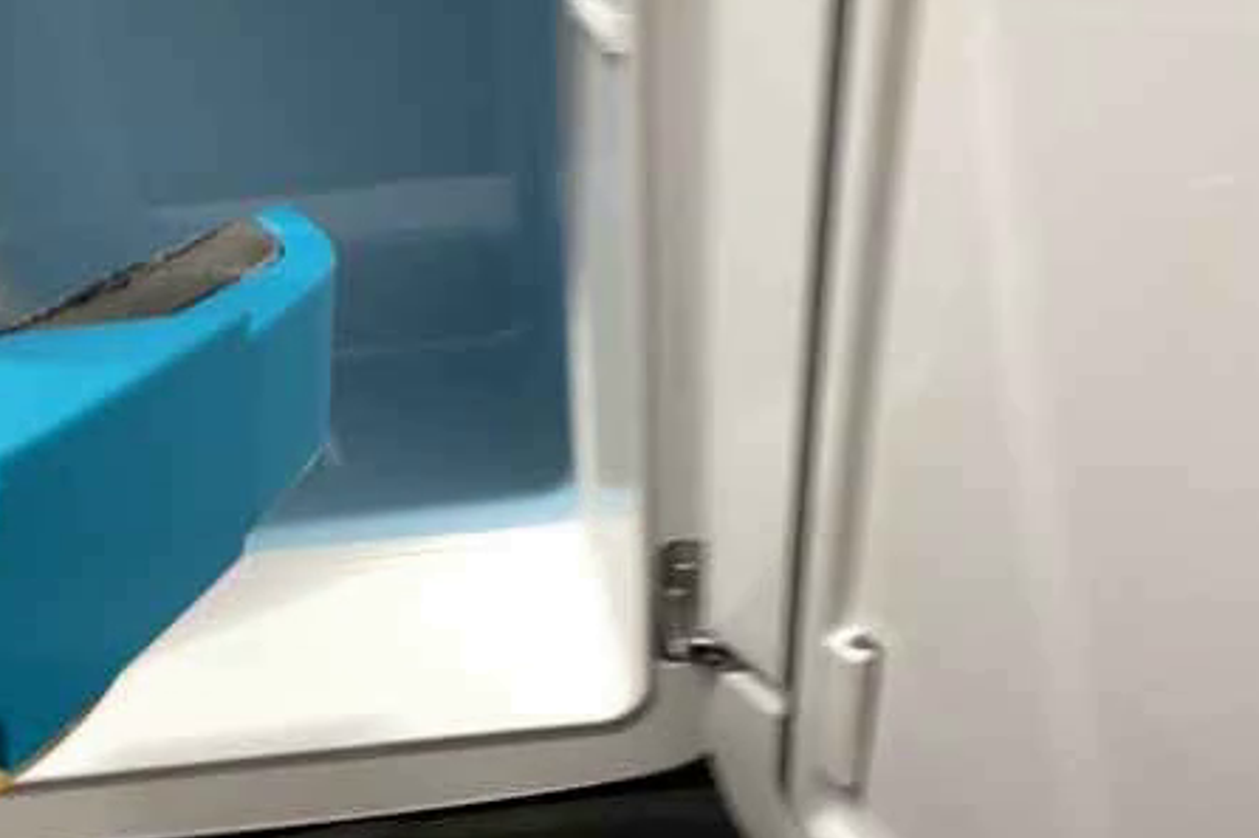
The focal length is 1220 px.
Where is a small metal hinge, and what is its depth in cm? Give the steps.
Position in the image: (681, 639)
Edges: (661, 547), (705, 666)
Apparent size = sqrt((705 - 661)^2 + (666 - 547)^2) = 127 px
Actual size ≈ 2.8 cm
Distance from the camera = focal length * actual size / apparent size = 1220 * 2.8 / 127 = 26.9 cm
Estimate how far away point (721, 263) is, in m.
0.226
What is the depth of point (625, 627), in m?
0.294
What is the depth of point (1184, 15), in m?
0.142
